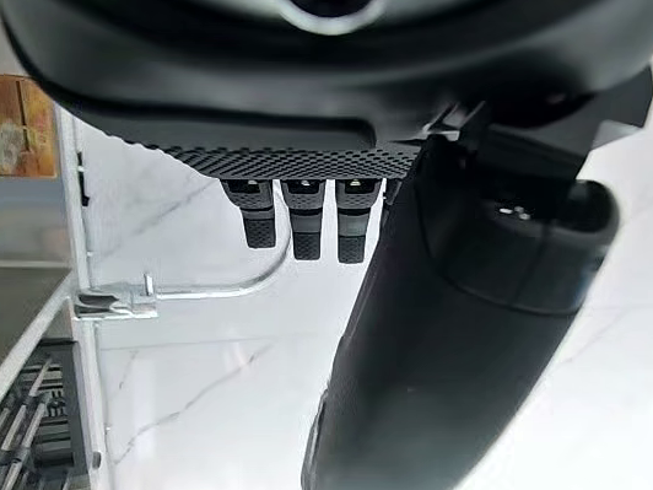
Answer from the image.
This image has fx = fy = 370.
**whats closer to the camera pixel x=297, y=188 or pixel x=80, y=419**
Pixel x=297, y=188.

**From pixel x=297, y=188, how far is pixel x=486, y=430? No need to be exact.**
11 centimeters.

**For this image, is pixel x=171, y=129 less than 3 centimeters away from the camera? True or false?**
False.

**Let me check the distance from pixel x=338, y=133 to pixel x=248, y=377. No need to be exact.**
75 centimeters.

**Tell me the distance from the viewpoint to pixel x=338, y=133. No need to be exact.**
6 centimeters.

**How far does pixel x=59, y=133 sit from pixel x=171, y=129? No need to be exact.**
52 centimeters.

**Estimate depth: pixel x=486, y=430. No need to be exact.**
7 centimeters.

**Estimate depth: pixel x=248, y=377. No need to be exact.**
74 centimeters.

